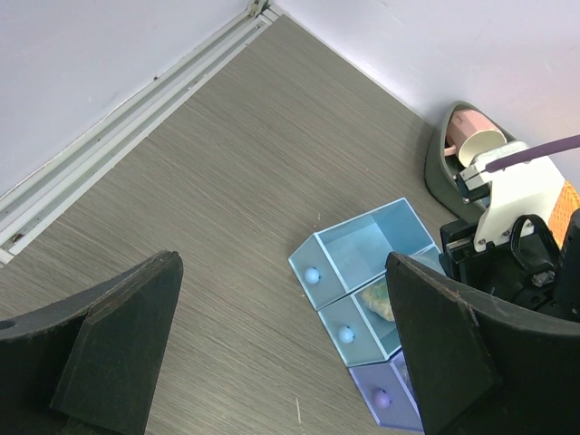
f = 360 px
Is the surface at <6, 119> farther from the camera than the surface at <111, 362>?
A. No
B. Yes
B.
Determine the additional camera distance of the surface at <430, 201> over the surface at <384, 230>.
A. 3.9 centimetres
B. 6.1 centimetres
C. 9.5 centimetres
C.
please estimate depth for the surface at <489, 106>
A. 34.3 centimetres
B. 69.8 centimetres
B.
